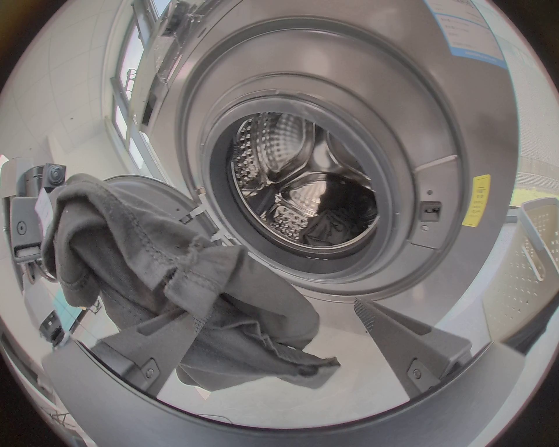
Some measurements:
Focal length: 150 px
Tell me how far into the scene pixel [366, 261] sits, measured from the camera. Give it in centimetres. 18.8 centimeters
From this vantage point, how far off is pixel [399, 253]? Give it in centimetres. 15.4 centimeters
How far is pixel [207, 195] located from pixel [366, 261]? Give it in centimetres. 30.6 centimeters
If you measured from the camera, would pixel [207, 195] or pixel [207, 159] be closer? pixel [207, 159]
Measure the straight-line distance from pixel [203, 129] to pixel [357, 287]. Give it in centimetres. 35.5 centimeters
Quick one: depth of pixel [282, 103]? Give it in centimetres. 11.6 centimeters
